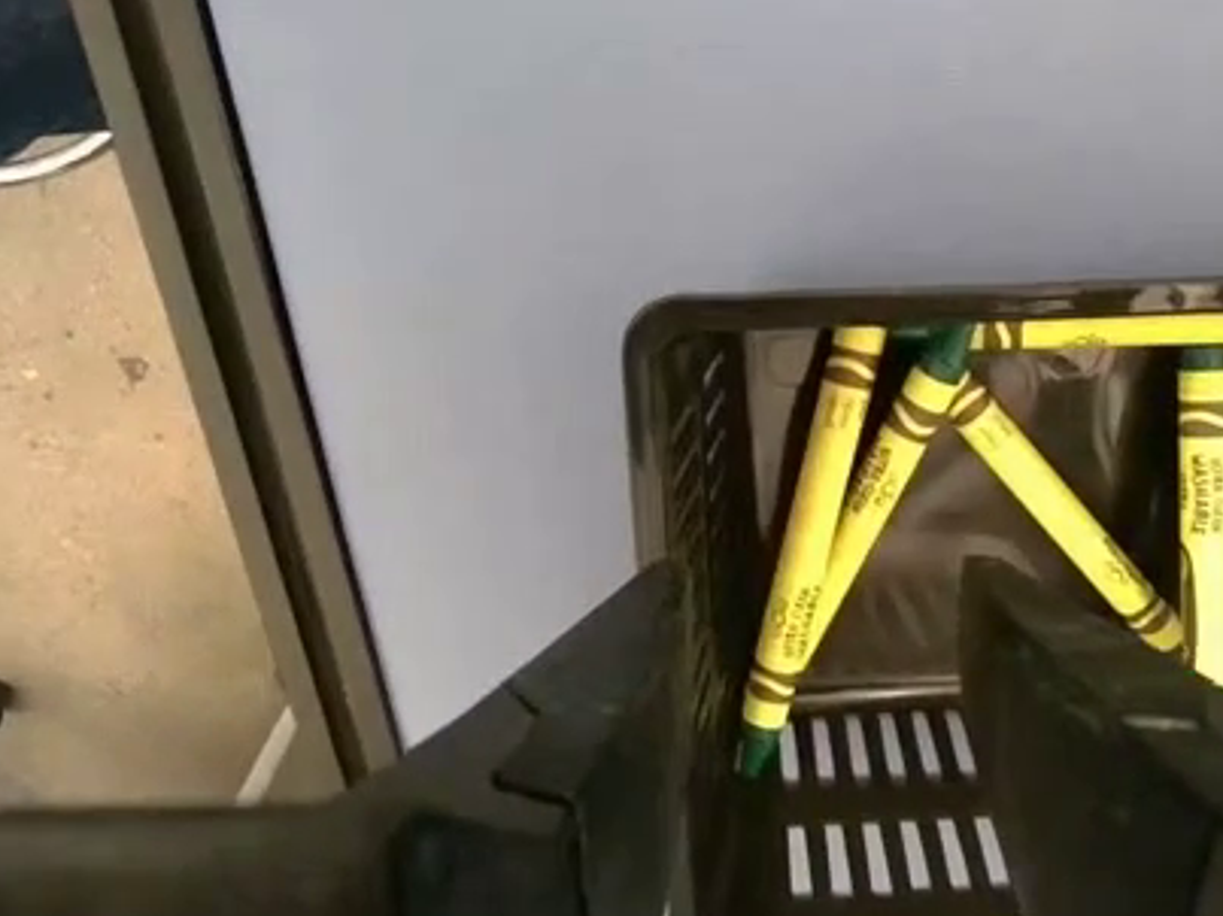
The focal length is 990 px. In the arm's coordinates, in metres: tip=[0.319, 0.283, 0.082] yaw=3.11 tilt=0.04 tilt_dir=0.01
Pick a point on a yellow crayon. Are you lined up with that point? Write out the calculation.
Yellow crayon: at (978, 414)
Where the gripper would land: (823, 411)
Offset right in the image ≈ 0.028 m
Offset up in the image ≈ -0.002 m
Image right, in the arm's axes = (cos(yaw), sin(yaw)) = (cos(3.11), sin(3.11)) = (-1.000, 0.032)
Image up, in the arm's axes = (-sin(yaw), cos(yaw)) = (-0.032, -1.000)
Move = offset right × image right + offset up × image up = 0.028 × (-1.000, 0.032) + (-0.002) × (-0.032, -1.000) = (-0.028, 0.003) m
New position = tip + move = (0.319, 0.283) + (-0.028, 0.003) = (0.291, 0.286) m
Distance to move = √((-0.028)² + 0.003²) = 0.028 m
Lined up (within 0.02 m)? 0.028 ≥ 0.02, so no
